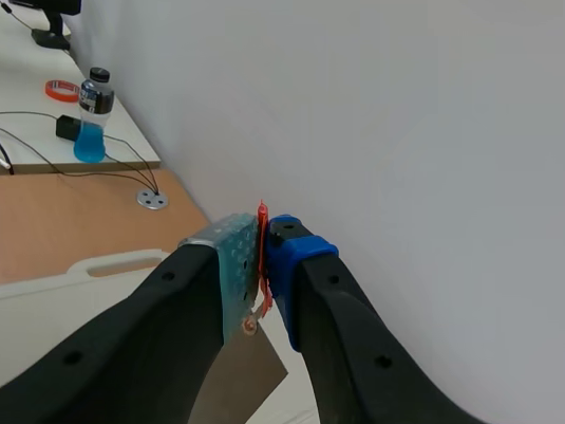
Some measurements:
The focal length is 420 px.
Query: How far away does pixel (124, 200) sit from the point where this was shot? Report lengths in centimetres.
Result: It's 97.7 centimetres away.
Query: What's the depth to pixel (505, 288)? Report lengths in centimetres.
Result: Pixel (505, 288) sits about 52.4 centimetres away.
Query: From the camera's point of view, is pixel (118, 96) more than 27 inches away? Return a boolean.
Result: true
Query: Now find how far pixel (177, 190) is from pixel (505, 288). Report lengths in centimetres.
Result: approx 80.5 centimetres
